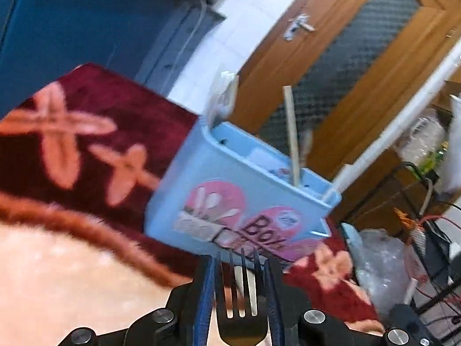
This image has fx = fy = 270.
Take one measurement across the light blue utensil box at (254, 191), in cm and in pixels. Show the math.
Actual size ≈ 11.5 cm
Edge pixels: (223, 247), (278, 150)
Apparent size = sqrt((278 - 223)^2 + (247 - 150)^2) = 112 px
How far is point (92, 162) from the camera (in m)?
0.26
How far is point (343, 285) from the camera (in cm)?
39.9
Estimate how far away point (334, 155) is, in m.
1.56
